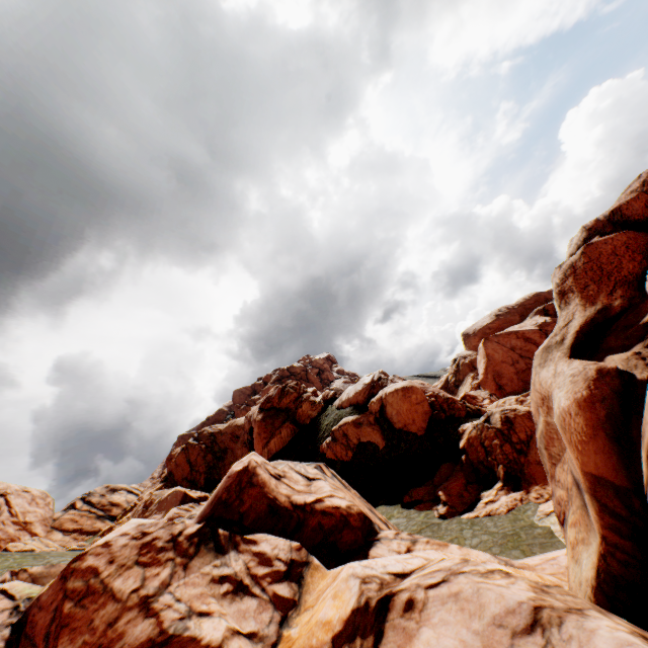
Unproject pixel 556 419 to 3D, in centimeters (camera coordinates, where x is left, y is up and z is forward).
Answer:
(-554, -228, 773)

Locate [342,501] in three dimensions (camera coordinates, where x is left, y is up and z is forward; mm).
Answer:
(-817, -7747, 14125)

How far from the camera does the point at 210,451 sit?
6175cm

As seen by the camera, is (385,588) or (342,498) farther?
(342,498)

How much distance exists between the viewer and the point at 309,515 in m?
13.1

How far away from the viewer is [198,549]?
975 cm

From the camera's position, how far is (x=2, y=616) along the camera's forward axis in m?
9.34

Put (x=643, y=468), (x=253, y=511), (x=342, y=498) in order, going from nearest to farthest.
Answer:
(x=643, y=468) → (x=253, y=511) → (x=342, y=498)

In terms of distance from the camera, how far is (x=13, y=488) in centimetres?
6312

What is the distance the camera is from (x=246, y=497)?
42.4 feet

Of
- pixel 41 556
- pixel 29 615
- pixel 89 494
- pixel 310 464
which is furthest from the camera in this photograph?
pixel 89 494

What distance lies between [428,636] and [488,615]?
1175 millimetres

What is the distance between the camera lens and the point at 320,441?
4119cm

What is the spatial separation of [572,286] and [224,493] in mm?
15426

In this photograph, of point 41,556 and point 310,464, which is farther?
point 41,556

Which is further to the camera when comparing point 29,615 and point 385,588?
point 29,615

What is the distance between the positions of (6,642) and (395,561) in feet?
34.8

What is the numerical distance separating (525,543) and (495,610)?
1480 cm

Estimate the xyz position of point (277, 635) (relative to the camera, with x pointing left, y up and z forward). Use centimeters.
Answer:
(114, -770, 802)

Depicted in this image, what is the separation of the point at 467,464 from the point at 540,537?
926 centimetres

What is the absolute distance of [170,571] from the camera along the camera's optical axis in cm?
896

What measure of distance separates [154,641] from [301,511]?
6600 millimetres

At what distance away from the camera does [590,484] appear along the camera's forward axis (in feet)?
22.0
